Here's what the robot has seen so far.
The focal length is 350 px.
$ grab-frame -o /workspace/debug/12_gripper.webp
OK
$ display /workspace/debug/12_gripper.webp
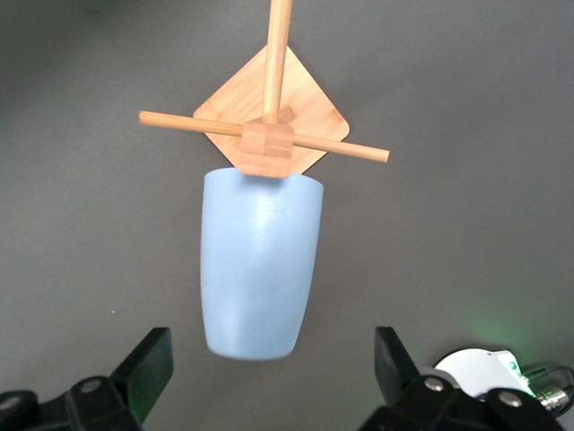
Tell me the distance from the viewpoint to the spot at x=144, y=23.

45.6cm

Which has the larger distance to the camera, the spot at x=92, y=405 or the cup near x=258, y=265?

the cup near x=258, y=265

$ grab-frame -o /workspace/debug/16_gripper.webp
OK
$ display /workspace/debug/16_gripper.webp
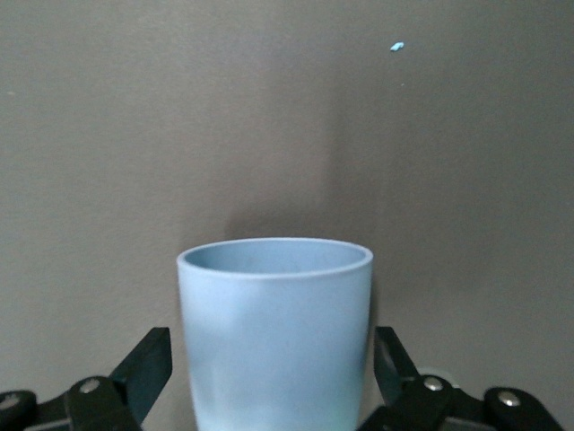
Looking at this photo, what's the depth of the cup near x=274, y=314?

11.8cm

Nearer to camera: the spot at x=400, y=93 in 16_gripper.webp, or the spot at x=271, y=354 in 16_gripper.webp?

the spot at x=271, y=354 in 16_gripper.webp

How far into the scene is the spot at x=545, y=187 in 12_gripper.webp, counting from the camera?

54.0cm

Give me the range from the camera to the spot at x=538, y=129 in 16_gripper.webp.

19.1cm

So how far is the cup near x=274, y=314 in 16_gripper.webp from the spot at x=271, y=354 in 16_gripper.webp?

1.4cm

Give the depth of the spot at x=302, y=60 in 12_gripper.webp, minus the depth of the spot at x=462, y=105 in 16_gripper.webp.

28.7cm

